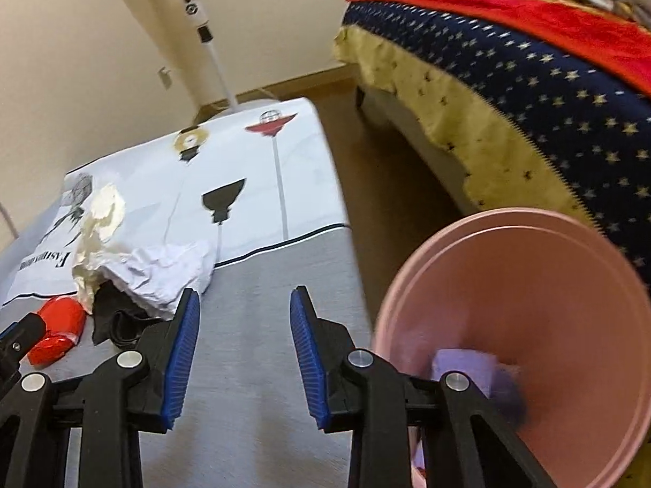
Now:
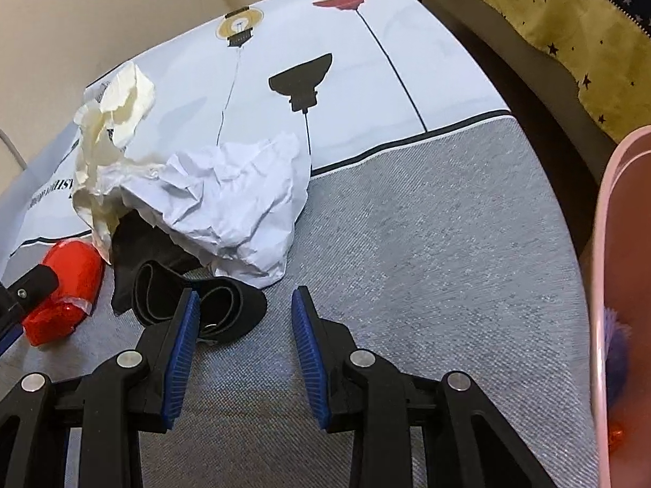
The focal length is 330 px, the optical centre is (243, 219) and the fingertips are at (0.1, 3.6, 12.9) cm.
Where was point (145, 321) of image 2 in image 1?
[119, 345]
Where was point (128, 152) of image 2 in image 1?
[108, 245]
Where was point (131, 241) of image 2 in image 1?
[105, 300]
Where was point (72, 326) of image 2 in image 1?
[63, 351]
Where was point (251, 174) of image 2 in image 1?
[179, 264]
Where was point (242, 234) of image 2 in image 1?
[171, 297]
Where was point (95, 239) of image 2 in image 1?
[82, 297]
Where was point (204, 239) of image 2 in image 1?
[150, 299]
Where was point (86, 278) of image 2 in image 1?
[75, 321]
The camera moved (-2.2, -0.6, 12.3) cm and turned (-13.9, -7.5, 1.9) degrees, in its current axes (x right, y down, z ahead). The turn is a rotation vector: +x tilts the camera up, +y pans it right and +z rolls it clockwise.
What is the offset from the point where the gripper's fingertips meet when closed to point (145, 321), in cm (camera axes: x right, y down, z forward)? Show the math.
Match in image 1: (119, 345)
Lens distortion: too large to triangulate
Estimated depth ≈ 13.9 cm
Right of the camera ≈ -4.4 cm
Down from the camera ≈ 4.6 cm
Offset = (right, down, depth) − fingertips = (-4.4, 4.6, 13.9) − (0.1, 3.6, 12.9) = (-4.5, 1.0, 1.0) cm
Is that point where the fingertips would close? maybe
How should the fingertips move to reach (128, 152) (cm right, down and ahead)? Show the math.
Match in image 1: (108, 245)
Lens distortion: too large to triangulate
Estimated depth ≈ 29.9 cm
Right of the camera ≈ -11.0 cm
Down from the camera ≈ -6.4 cm
Offset = (right, down, depth) − fingertips = (-11.0, -6.4, 29.9) − (0.1, 3.6, 12.9) = (-11.1, -10.0, 17.0) cm
Is that point where the fingertips would close? no
